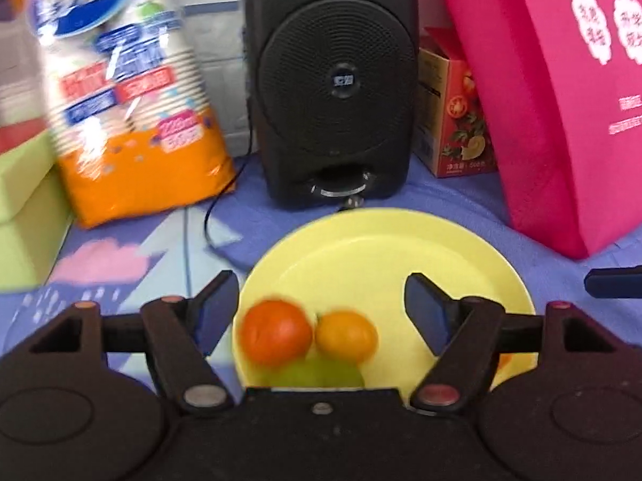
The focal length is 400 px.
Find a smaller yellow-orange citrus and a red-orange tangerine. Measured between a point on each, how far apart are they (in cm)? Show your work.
Smaller yellow-orange citrus: pixel (346, 336), depth ≈ 20.1 cm
Red-orange tangerine: pixel (276, 330), depth ≈ 20.0 cm
Offset across the image ≈ 3.8 cm
Depth offset = 20.1 − 20.0 = 0.1 cm
Straight-line distance = √(offset across the image² + depth offset²) = √(3.8² + 0.1²) = 3.8 cm
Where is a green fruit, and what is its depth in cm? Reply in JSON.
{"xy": [315, 373], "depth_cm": 18.0}
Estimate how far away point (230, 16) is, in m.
0.352
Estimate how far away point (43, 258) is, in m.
0.248
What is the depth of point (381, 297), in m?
0.253
